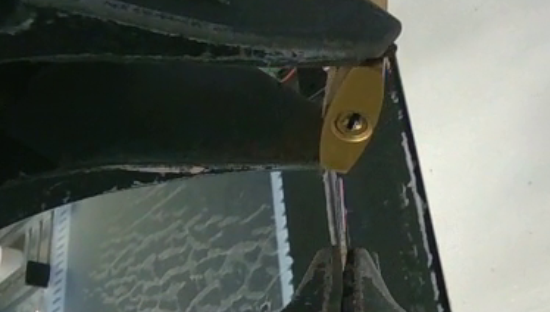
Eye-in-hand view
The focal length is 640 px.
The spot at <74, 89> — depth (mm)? 175 mm.
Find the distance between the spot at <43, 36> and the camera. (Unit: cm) 12.6 cm.
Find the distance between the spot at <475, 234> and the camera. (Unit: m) 0.355 m.
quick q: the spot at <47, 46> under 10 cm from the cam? No.
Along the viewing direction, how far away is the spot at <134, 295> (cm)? 60.6 cm.
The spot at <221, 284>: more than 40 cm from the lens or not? Yes.
